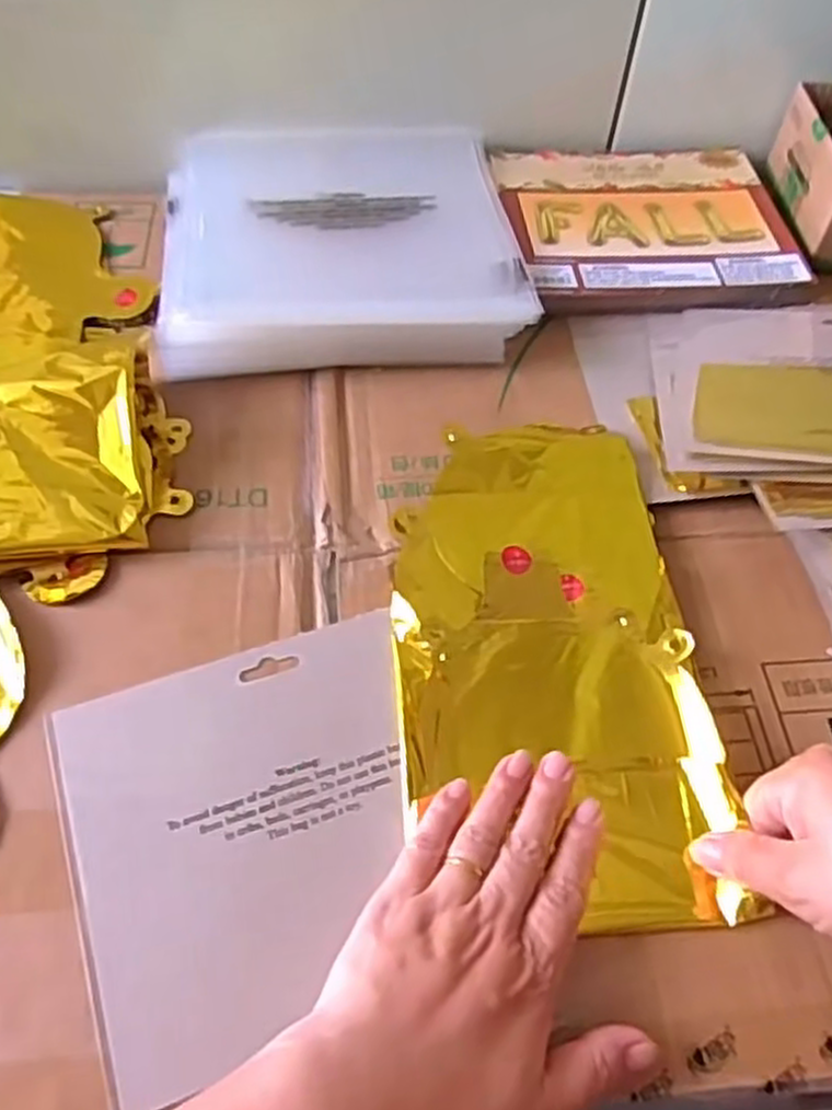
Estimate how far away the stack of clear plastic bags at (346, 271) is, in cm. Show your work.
Edge pixels: (155, 327), (542, 307)
Actual size ≈ 25.4 cm
Size in the image = √((542 − 155)² + (327 − 307)²) = 388 px
Focal length ≈ 860 px
Depth = focal length × actual size ÷ size in the image = 860 × 25.4 ÷ 388 = 56.3 cm
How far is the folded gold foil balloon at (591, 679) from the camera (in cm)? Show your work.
Edge pixels: (495, 432), (610, 933)
Actual size ≈ 24.8 cm
Size in the image = √((610 − 495)² + (933 − 432)²) = 514 px
Depth = focal length × actual size ÷ size in the image = 860 × 24.8 ÷ 514 = 41.5 cm
